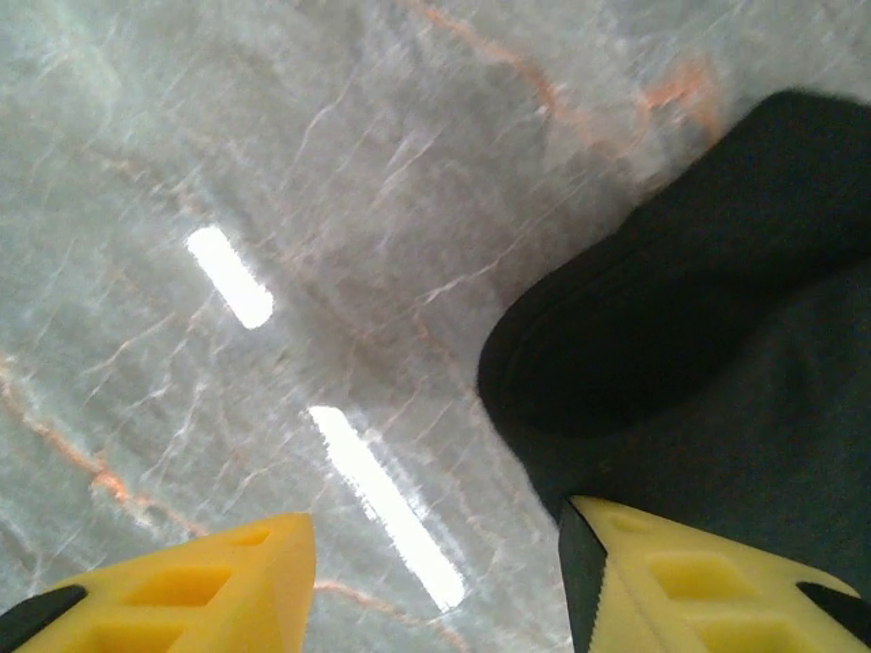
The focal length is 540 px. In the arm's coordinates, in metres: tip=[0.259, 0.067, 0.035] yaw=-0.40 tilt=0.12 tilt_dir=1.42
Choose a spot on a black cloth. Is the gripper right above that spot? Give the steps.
Black cloth: pixel (678, 377)
Spot straight below the gripper: (439, 443)
Error right in the picture ≈ 0.047 m
Error up in the picture ≈ 0.020 m
Picture right, in the arm's axes = (cos(yaw), sin(yaw)) = (cos(-0.40), sin(-0.40)) = (0.921, -0.389)
Picture up, in the arm's axes = (-sin(yaw), cos(yaw)) = (0.389, 0.921)
Move = error right * picture right + error up * picture up = 0.047 * (0.921, -0.389) + 0.020 * (0.389, 0.921) = (0.051, 0.000) m
Target = tip + move = (0.259, 0.067) + (0.051, 0.000) = (0.310, 0.067) m
Distance to move = sqrt(0.051^2 + 0.000^2) = 0.051 m
Lined up (within 0.02 m)? 0.051 >= 0.02, so no
